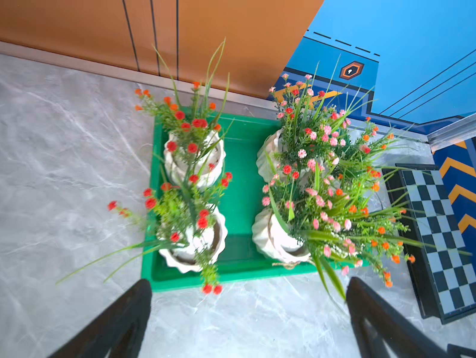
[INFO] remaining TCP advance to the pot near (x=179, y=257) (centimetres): 12
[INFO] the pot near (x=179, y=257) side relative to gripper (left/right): left
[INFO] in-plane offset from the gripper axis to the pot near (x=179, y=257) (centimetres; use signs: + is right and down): (-9, 11)
